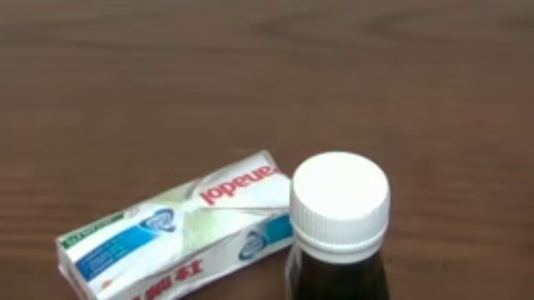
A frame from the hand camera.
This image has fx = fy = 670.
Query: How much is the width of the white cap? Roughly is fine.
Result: 3 centimeters.
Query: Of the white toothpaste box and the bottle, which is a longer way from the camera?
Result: The white toothpaste box.
